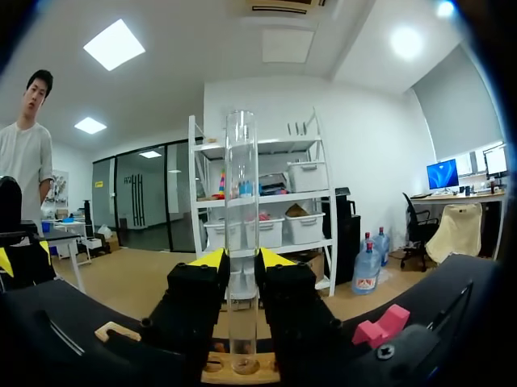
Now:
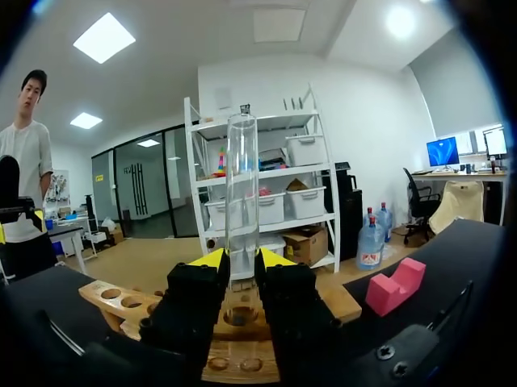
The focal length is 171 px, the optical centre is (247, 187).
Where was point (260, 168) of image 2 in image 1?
[260, 191]
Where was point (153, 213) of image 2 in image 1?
[150, 224]
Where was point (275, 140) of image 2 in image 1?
[276, 164]
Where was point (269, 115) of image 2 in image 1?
[272, 139]
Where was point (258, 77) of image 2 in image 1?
[263, 98]
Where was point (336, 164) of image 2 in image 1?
[336, 190]
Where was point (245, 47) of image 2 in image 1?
[253, 67]
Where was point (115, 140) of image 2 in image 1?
[118, 149]
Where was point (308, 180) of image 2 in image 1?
[308, 205]
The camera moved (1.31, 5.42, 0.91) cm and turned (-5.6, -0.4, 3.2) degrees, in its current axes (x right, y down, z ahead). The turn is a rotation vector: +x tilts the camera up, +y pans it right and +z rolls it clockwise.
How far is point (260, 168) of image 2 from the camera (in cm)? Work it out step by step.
In image 1: (260, 191)
Lens distortion: small
Without the rotation = (260, 191) rotated by (5.6, 0.4, -3.2) degrees = (261, 173)
Disparity in y = 173 − 168 = 5 px, too small to triangulate
Depth by eye ≈ 139.7 cm
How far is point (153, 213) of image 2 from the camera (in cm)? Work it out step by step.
In image 1: (150, 224)
Lens distortion: too large to triangulate
Depth by eye ≈ 322.7 cm
